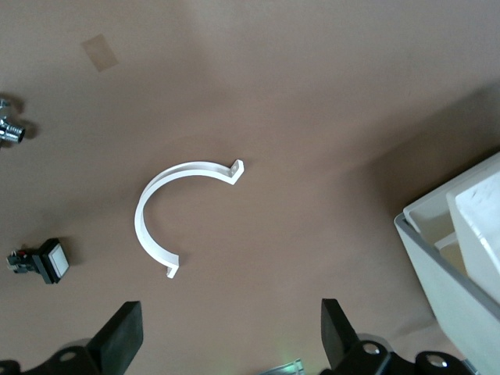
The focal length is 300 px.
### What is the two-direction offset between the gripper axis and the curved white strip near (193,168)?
6.4 cm left, 7.1 cm up

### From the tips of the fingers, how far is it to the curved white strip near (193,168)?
24.0 cm

